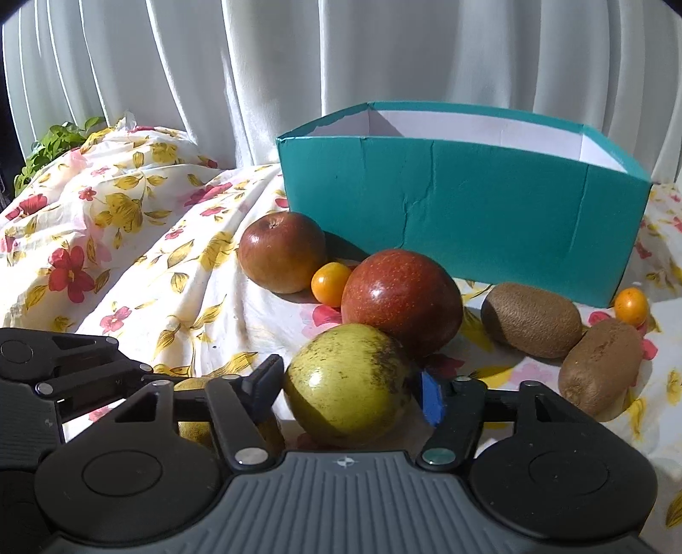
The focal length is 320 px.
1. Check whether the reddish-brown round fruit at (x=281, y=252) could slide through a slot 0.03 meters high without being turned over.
No
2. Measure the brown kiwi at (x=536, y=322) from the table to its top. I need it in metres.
0.03 meters
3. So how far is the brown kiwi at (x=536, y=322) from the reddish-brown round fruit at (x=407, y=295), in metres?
0.08 meters
